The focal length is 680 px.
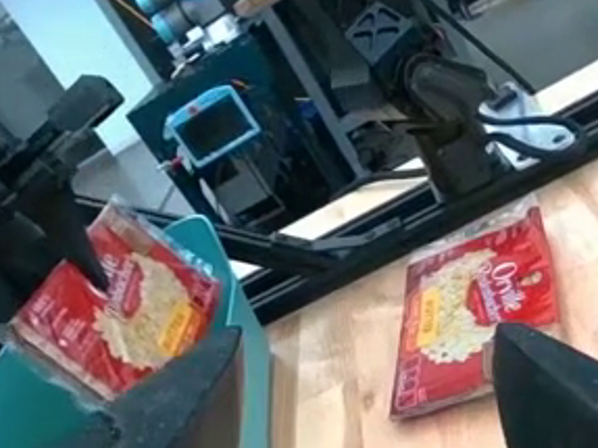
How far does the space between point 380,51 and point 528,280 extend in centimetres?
18.6

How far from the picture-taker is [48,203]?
0.383m

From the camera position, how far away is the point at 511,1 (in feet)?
12.993

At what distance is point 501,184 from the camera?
0.515m

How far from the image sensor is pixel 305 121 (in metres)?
2.713

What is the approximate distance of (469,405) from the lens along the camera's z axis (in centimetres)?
36.3

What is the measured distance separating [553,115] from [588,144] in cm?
4.5

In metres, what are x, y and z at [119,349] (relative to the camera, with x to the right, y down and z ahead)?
(-0.107, 0.075, 0.400)

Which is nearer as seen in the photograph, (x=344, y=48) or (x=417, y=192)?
(x=344, y=48)

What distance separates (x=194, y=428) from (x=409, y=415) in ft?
1.049

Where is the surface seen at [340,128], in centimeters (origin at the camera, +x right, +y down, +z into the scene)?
(16.4, -37.7, 267.2)

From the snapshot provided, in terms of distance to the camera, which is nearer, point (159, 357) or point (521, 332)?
point (521, 332)

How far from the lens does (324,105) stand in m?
2.632

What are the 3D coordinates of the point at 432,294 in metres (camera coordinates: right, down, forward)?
(0.089, 0.048, 0.451)

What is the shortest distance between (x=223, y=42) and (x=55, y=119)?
7.192ft

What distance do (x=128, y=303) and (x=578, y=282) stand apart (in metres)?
0.274

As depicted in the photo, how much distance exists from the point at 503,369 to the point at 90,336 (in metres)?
0.330

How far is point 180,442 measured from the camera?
2.70 inches

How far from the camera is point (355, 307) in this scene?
517mm

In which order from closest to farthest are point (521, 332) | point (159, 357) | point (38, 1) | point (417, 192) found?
point (521, 332), point (159, 357), point (417, 192), point (38, 1)

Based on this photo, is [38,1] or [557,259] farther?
[38,1]

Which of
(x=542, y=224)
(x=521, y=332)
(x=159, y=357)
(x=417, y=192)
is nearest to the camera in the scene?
(x=521, y=332)

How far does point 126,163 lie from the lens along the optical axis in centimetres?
389.6
